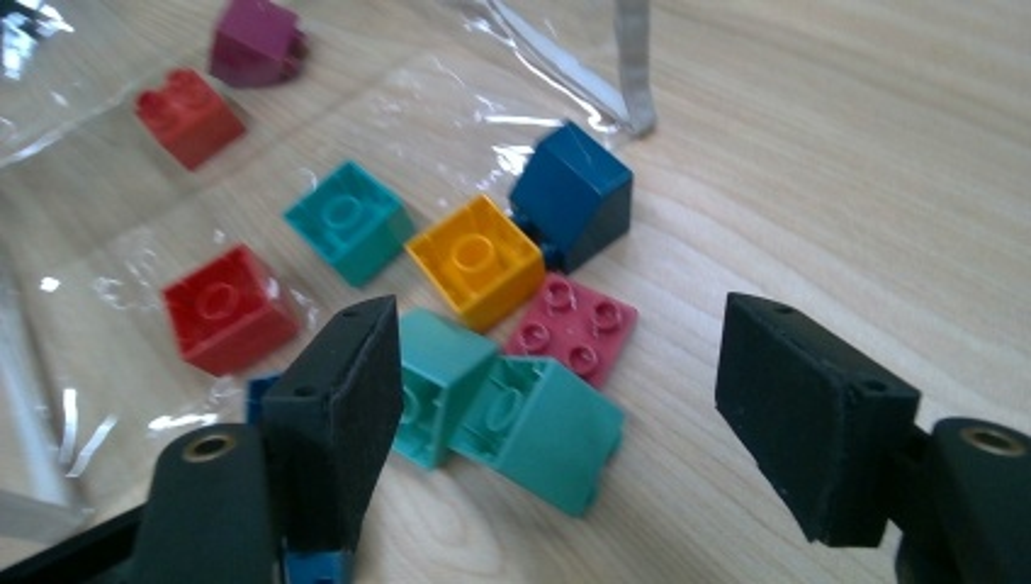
Input: If the magenta brick near column 575, row 329 were in the middle of the frame, which direction, left or right, would the camera turn to put the teal sloped block near column 348, row 217 there instead?
Output: Left
Input: If the teal sloped block near column 348, row 217 slid into the magenta brick near column 575, row 329, which way would the magenta brick near column 575, row 329 get knocked from the camera's view, left or right?
Output: Right
Input: Cropping in from just one edge, from which edge, bottom or top, would the teal sloped block near column 348, row 217 survive longer than the magenta brick near column 575, row 329?
Output: Bottom
